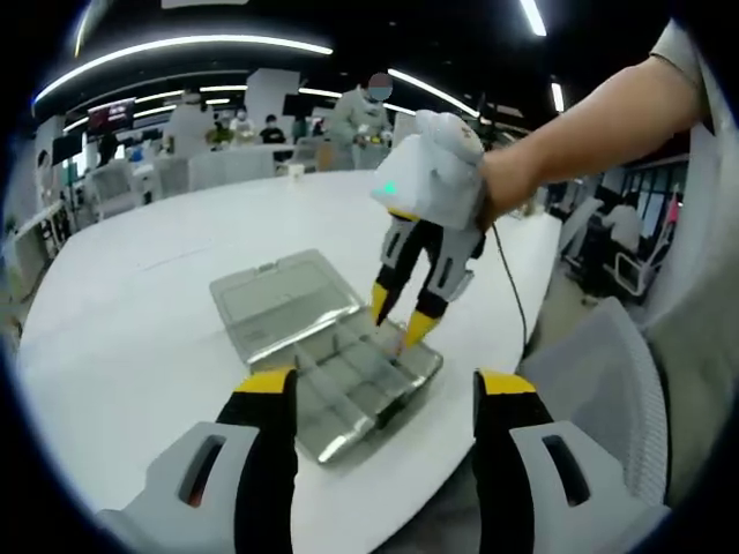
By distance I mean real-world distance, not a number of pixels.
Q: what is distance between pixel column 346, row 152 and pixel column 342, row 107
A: approx. 34.8 cm
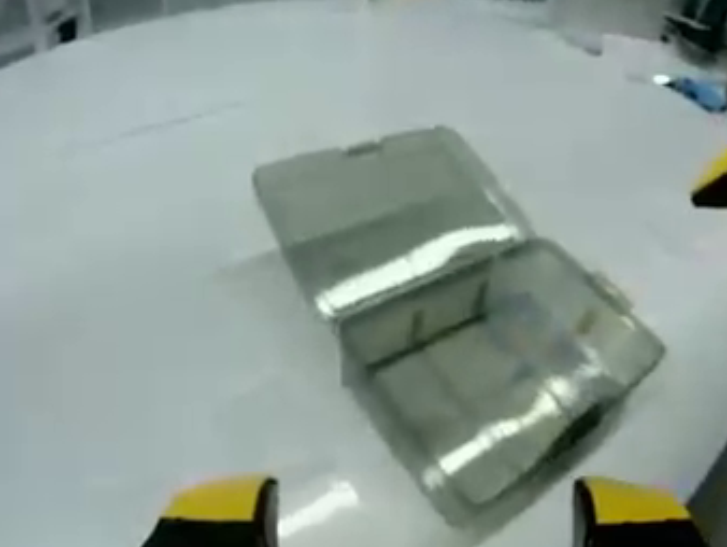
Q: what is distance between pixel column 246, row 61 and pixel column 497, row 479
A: approx. 65.1 cm
